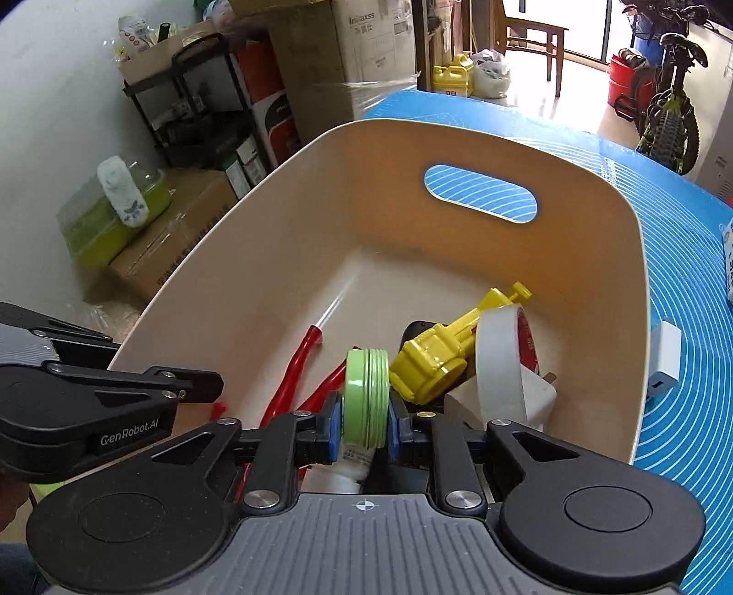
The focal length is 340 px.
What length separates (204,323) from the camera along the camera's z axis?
176 mm

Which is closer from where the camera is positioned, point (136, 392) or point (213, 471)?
point (213, 471)

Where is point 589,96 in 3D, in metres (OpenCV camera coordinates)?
(1.348, -1.365, 1.398)

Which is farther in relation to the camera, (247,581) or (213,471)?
(213,471)

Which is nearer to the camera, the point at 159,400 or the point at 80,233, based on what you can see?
the point at 159,400

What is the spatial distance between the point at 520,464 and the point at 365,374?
73 millimetres

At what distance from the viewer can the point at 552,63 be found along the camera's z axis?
137.4cm

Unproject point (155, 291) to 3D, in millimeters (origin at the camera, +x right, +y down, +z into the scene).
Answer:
(-542, -81, 762)

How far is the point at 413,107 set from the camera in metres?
0.443

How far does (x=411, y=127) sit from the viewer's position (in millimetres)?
198

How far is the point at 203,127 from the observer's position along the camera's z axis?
78.1 cm

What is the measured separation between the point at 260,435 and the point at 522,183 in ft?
0.666

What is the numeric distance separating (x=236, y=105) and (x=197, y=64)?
0.773ft

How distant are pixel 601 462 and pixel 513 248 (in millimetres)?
196

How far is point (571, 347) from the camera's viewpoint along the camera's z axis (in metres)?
0.198

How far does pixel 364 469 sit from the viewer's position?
181 millimetres

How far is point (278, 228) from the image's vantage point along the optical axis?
0.203m

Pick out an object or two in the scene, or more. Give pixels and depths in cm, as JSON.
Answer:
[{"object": "round green lidded tin", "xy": [367, 396], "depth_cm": 12.5}]
